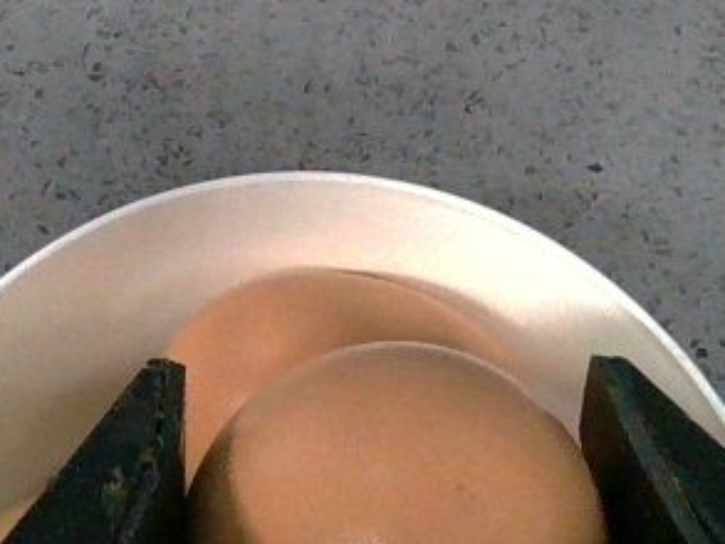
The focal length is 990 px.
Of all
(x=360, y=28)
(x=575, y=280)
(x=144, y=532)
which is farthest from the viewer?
(x=360, y=28)

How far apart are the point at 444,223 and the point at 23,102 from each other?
0.349ft

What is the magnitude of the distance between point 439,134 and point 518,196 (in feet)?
0.069

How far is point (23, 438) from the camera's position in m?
0.138

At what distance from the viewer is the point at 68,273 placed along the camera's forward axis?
0.442 feet

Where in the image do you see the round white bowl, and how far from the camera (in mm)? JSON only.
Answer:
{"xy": [23, 359], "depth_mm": 135}

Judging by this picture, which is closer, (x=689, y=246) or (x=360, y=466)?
(x=360, y=466)

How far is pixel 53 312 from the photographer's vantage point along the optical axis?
0.136 metres

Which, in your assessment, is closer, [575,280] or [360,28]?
[575,280]

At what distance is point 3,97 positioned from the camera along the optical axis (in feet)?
0.661

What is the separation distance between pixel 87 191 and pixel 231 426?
0.112 m

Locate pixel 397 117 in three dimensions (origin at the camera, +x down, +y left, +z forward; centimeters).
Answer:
(-3.3, -0.7, 20.7)

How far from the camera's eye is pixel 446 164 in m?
0.202

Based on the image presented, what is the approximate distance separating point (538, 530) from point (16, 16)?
176mm

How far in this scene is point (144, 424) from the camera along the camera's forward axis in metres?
0.087

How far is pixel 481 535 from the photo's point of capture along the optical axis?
83 mm

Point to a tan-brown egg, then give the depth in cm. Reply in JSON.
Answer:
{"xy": [394, 518], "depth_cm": 8.3}

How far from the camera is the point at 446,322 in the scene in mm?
139

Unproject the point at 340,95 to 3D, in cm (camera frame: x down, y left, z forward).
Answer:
(-3.8, 0.5, 20.9)
